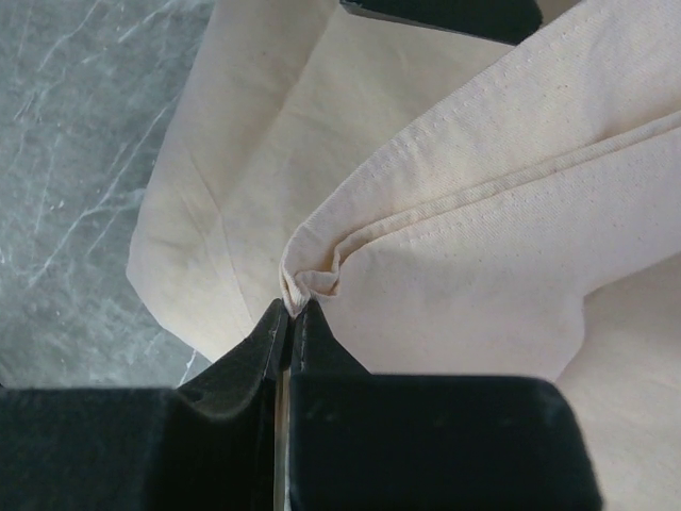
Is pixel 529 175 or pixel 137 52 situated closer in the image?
pixel 529 175

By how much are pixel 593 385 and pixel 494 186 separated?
0.105m

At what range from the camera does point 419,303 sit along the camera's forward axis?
19.6 cm

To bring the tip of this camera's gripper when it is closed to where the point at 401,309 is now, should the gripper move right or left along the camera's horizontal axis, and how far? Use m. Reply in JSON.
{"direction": "right", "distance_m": 0.039}

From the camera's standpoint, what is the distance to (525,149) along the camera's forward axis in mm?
181

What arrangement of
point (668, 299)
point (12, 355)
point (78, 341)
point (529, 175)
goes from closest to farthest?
point (529, 175) → point (668, 299) → point (78, 341) → point (12, 355)

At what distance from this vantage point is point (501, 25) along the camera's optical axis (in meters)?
0.177

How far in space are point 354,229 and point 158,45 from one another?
0.285 meters

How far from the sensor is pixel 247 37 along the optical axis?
0.814 ft

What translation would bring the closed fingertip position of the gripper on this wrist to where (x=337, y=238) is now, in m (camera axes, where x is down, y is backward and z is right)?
(-0.024, -0.020, 0.013)

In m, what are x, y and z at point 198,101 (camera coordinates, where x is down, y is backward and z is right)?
(-0.087, -0.258, -0.081)

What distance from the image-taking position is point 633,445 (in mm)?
200

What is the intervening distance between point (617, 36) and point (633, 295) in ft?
0.348

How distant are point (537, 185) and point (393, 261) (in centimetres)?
6.2

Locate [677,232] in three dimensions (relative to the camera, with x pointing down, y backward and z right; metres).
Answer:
(-0.009, -0.189, 0.133)

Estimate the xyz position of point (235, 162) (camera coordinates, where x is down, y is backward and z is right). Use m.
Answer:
(-0.053, -0.259, -0.060)

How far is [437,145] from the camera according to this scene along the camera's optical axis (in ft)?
0.585

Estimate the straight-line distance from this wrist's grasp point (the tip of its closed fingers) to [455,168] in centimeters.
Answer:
8.4

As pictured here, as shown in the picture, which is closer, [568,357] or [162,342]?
[568,357]

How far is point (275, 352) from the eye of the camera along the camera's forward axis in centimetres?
9.8

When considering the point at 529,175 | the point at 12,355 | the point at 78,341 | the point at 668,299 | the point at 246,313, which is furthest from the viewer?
the point at 12,355

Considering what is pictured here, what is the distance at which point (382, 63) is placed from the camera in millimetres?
248

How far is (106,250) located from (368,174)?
1.006 ft

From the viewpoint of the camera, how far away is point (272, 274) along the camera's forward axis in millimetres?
248

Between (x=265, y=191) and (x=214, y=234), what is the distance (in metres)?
0.038

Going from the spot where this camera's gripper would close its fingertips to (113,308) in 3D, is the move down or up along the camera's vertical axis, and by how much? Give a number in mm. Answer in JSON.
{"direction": "down", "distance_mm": 28}

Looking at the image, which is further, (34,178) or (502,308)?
(34,178)
